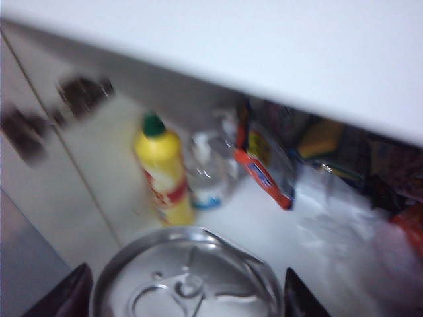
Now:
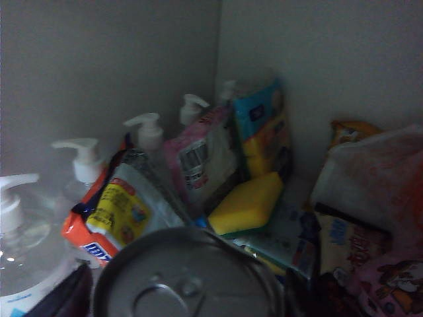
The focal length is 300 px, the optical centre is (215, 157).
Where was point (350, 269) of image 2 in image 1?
[389, 171]
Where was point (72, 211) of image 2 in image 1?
[236, 148]
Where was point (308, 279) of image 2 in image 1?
[362, 178]
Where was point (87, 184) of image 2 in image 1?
[231, 134]
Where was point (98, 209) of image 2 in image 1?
[249, 146]
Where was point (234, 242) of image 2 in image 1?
[315, 161]
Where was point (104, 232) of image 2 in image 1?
[257, 158]
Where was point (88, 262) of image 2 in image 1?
[235, 175]
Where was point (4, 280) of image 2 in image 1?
[207, 183]
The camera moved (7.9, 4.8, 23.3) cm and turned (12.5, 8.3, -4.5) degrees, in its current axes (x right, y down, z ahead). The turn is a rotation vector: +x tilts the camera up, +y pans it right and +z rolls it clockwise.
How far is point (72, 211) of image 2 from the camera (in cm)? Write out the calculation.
Match in image 1: (236, 148)
Lens distortion: small
Corrected for the turn = (236, 148) rotated by (-12.5, -8.3, 4.5) degrees = (190, 214)
Parallax in x = 190 - 72 = 118 px
Pixels from centre = 190 - 215 = -25 px
Depth = (focal length · move right - pixels from centre · move ahead) / parallax = (300 · 7.9 - (-25) · 23.3) / 118 = (2370 - (-582.5)) / 118 = 2952.5 / 118 = 25.0 cm
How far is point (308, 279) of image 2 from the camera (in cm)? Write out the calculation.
Match in image 1: (362, 178)
Lens distortion: small
Corrected for the turn = (362, 178) rotated by (-12.5, -8.3, 4.5) degrees = (312, 253)
Parallax in y = 253 - 279 = -26 px
Pixels from centre = 253 - 157 = 96 px
Depth = (focal length · move down - pixels from centre · move ahead) / parallax = (300 · 4.8 - 96 · 23.3) / (-26) = (1440 - 2236.8) / (-26) = -796.8 / (-26) = 30.6 cm
